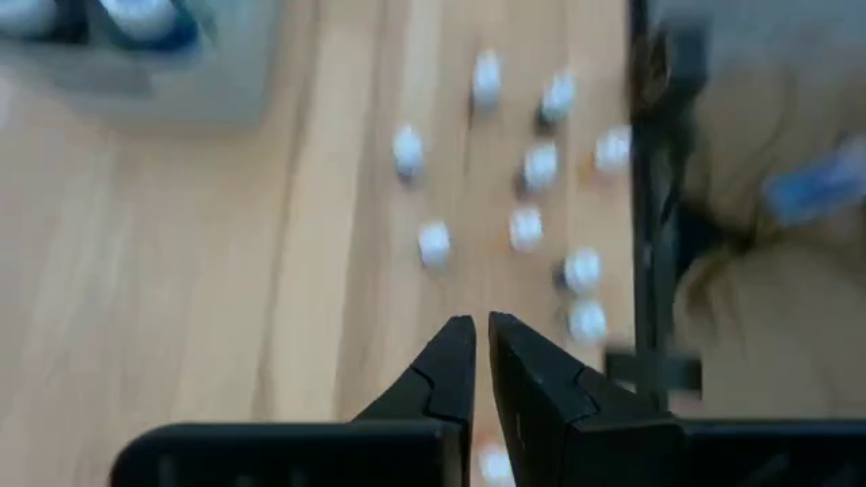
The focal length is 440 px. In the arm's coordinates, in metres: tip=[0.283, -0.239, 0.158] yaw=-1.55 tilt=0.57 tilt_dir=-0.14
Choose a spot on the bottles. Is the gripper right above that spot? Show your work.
Bottles: pixel (540, 165)
Where the gripper would land: (427, 334)
Offset right in the picture ≈ 0.061 m
Offset up in the picture ≈ 0.095 m
Picture right, in the arm's axes = (cos(yaw), sin(yaw)) = (cos(-1.55), sin(-1.55)) = (0.021, -1.000)
Picture up, in the arm's axes = (-sin(yaw), cos(yaw)) = (1.000, 0.021)
Move = offset right * picture right + offset up * picture up = 0.061 * (0.021, -1.000) + 0.095 * (1.000, 0.021) = (0.096, -0.059) m
Goal = tip + move = (0.283, -0.239) + (0.096, -0.059) = (0.379, -0.298) m
Distance to move = sqrt(0.096^2 + (-0.059)^2) = 0.113 m
Lined up (within 0.02 m)? 0.113 >= 0.02, so no
